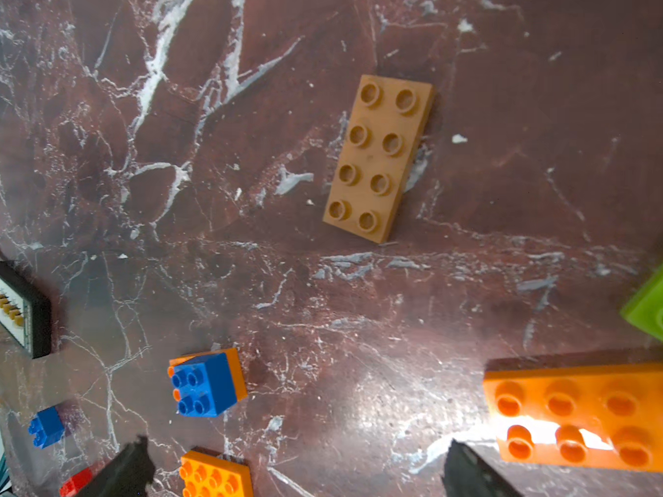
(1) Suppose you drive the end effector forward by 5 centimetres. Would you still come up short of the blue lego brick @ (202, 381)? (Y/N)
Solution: Y
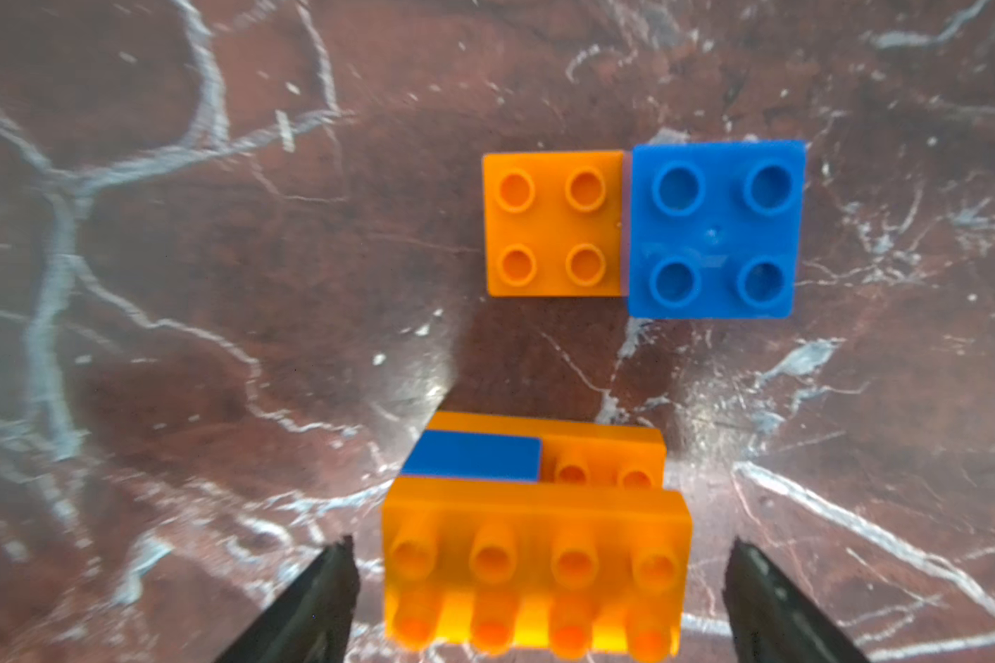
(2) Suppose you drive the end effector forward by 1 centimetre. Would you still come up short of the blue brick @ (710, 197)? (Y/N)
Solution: Y
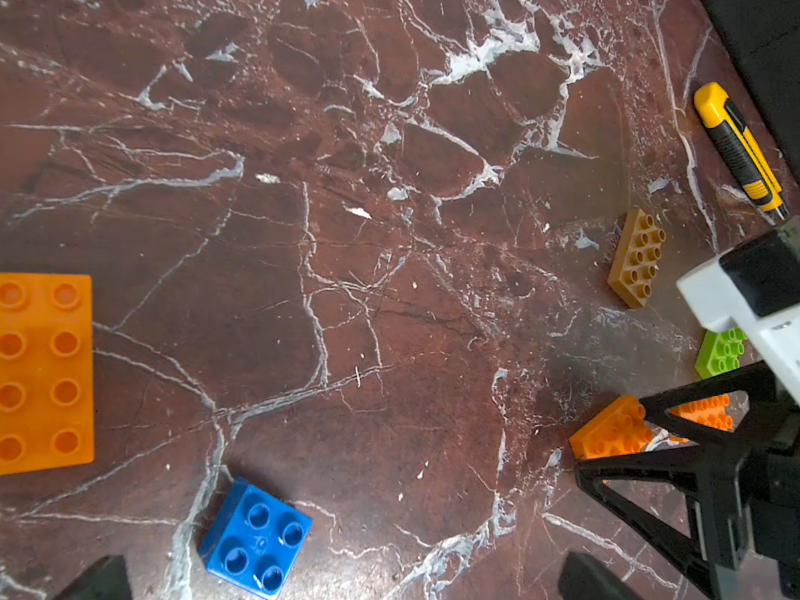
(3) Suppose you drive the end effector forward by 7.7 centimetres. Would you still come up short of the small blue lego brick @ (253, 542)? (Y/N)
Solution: N
